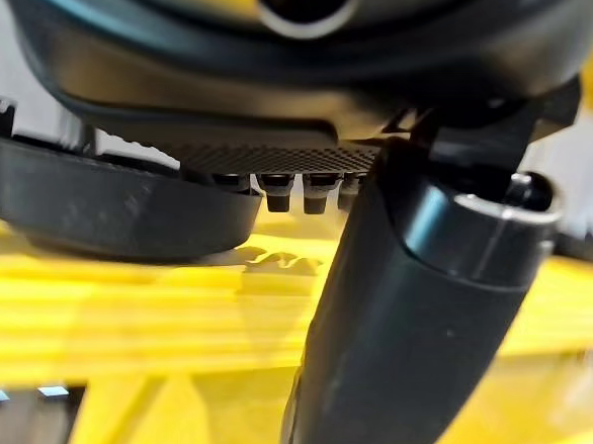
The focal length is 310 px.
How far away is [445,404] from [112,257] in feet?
0.52

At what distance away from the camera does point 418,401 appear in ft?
0.21

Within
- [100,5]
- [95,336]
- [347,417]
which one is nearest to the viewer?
[100,5]

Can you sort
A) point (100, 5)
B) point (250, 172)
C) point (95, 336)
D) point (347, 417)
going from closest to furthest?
point (100, 5)
point (347, 417)
point (250, 172)
point (95, 336)

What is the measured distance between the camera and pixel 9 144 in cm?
12.7

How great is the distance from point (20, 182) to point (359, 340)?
15.1 centimetres

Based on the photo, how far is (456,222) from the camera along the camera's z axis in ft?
0.17

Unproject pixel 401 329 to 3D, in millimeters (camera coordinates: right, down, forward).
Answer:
(21, 22, 60)

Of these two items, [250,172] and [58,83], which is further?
[250,172]

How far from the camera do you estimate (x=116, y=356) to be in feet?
0.50

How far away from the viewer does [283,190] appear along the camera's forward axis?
0.493 ft

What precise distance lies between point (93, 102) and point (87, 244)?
0.11 metres

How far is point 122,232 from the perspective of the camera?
146 mm

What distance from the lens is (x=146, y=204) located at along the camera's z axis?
14.5 centimetres

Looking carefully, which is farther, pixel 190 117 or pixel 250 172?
pixel 250 172

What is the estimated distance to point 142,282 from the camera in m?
0.16

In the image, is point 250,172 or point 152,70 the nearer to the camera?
point 152,70

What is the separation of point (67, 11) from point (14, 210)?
13.0 centimetres

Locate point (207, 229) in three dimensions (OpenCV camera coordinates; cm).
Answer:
(-4.8, 0.4, 16.5)

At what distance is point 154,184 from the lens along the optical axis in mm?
144

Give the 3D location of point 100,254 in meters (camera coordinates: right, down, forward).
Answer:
(-0.101, 0.017, 0.157)

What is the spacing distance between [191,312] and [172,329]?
0.50 inches

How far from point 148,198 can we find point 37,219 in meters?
0.05
